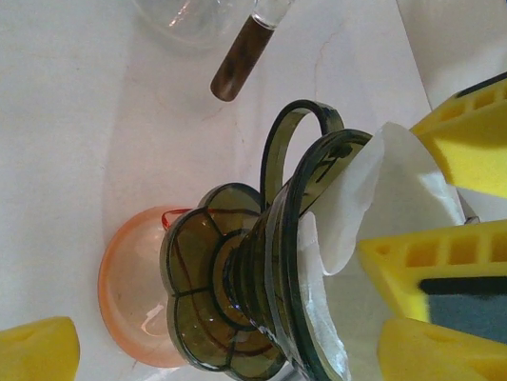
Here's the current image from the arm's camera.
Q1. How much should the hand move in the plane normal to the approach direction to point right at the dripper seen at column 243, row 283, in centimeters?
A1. right: 0.6, down: 2.4

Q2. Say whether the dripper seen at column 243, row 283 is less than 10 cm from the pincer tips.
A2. Yep

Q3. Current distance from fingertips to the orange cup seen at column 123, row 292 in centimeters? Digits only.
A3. 15.6

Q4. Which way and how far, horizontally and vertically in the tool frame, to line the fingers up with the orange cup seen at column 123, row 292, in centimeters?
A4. left: 6.5, down: 8.3

